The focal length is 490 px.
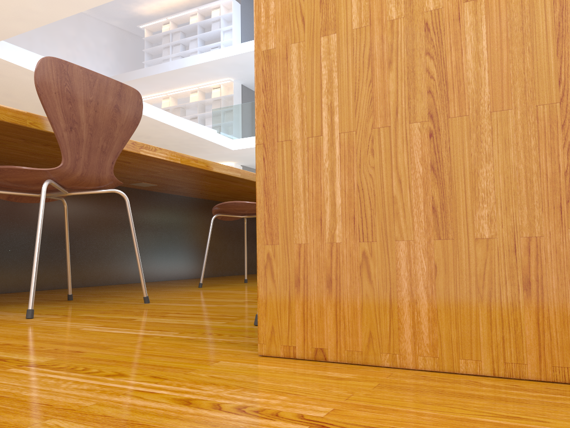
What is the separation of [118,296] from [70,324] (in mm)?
832

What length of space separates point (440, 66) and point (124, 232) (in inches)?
98.1

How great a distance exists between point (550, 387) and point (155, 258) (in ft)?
9.00

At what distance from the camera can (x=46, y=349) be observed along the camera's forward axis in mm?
800

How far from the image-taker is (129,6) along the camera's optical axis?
1292 centimetres

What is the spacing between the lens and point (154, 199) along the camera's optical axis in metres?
3.07

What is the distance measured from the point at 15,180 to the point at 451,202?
1.24 m

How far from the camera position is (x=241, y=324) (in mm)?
1054

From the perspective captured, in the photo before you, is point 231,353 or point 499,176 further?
point 231,353

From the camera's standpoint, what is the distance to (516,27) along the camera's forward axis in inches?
23.0

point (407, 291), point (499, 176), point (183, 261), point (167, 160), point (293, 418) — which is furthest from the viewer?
point (183, 261)

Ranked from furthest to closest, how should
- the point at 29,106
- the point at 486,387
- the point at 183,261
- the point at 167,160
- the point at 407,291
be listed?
the point at 29,106, the point at 183,261, the point at 167,160, the point at 407,291, the point at 486,387

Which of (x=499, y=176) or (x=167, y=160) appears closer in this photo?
(x=499, y=176)

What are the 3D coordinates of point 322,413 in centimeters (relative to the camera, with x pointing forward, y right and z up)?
(45, 3, -18)

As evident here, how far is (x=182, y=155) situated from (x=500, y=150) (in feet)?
5.82

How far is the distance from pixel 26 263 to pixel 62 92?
124cm

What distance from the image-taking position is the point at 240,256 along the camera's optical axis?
12.8ft

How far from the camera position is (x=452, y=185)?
1.99 feet

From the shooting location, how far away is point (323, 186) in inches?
27.0

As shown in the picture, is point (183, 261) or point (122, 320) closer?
point (122, 320)

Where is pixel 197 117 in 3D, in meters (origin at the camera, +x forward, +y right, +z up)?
(12.25, -2.16, 2.40)

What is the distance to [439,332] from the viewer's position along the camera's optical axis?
23.7 inches

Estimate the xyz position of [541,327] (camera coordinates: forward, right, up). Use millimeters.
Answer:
(550, 286, -126)
